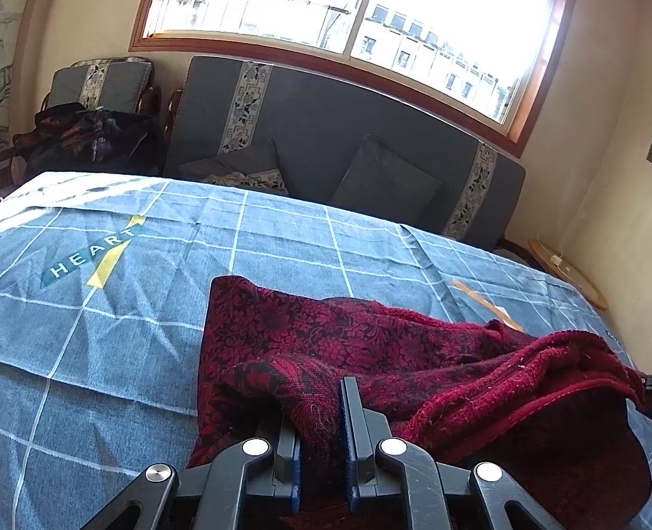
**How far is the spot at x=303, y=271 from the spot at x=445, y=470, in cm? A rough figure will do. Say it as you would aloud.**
Twenty-eight centimetres.

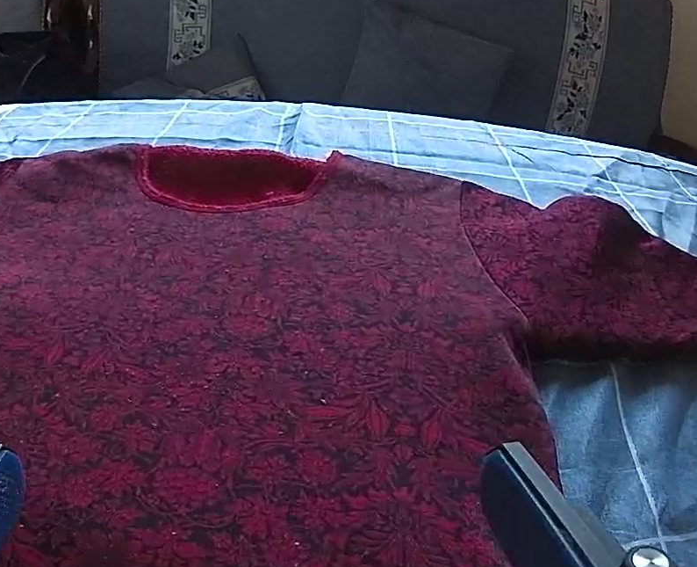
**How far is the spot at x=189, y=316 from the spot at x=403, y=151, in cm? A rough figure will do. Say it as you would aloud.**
Thirty-two centimetres.

